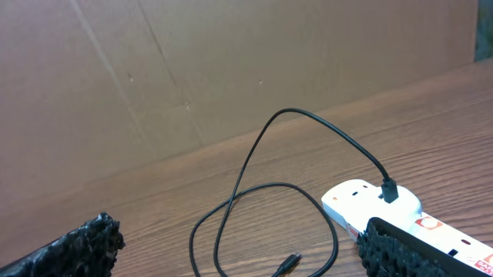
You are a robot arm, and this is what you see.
Input: Please say whether the white power strip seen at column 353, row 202 lies to the right of the robot's hand.
a: No
b: Yes
Output: b
Input: find the forward offset of the white power strip from the fingertips along the tool axis
a: 10.3 cm
b: 15.8 cm
c: 36.9 cm
d: 24.1 cm
Output: b
